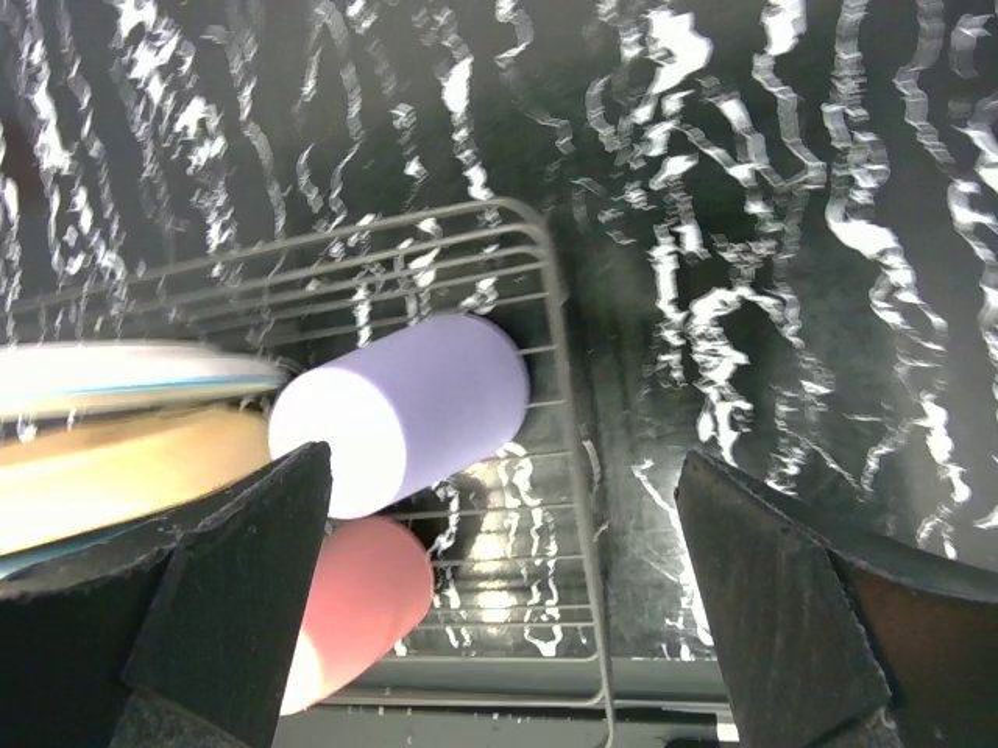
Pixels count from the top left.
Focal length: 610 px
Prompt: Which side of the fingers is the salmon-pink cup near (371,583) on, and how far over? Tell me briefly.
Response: Around 6.9 cm left.

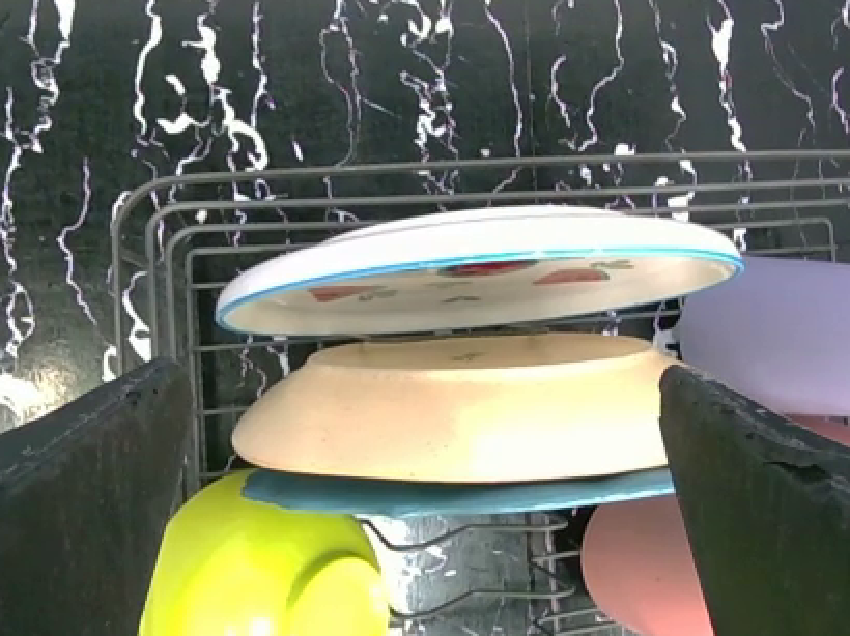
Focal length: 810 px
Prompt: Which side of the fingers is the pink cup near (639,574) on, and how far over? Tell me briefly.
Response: Around 9.2 cm right.

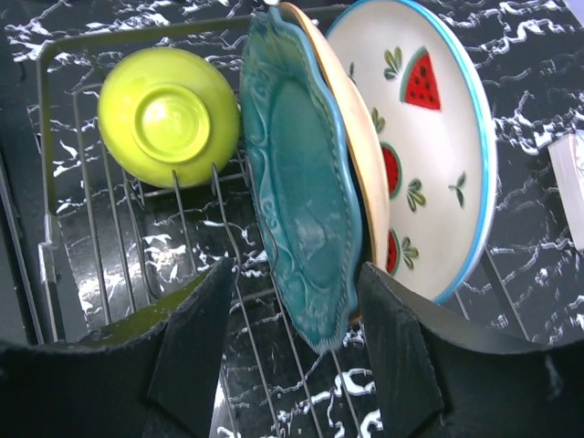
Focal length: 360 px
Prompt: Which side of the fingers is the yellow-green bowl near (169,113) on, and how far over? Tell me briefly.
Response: Around 8.4 cm left.

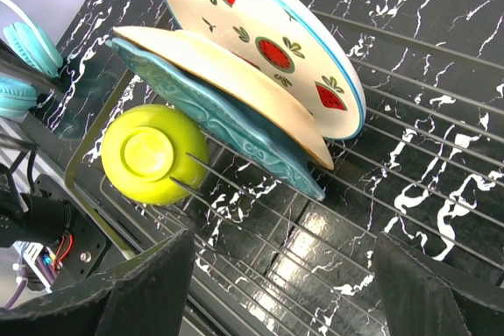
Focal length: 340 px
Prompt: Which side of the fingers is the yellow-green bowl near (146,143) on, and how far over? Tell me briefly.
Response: Around 12.7 cm left.

